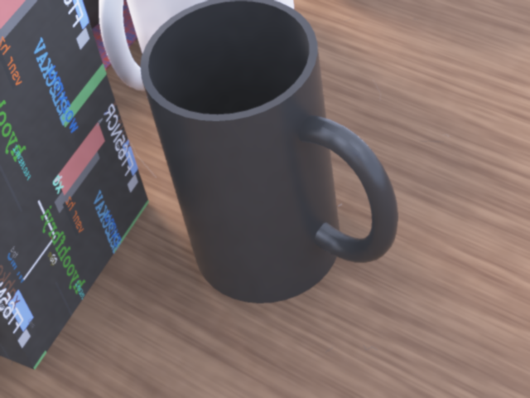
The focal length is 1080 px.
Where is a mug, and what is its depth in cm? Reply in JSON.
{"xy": [258, 155], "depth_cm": 38.8}
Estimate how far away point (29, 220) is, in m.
0.418
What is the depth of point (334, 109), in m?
0.525
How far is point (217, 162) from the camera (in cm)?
39.0
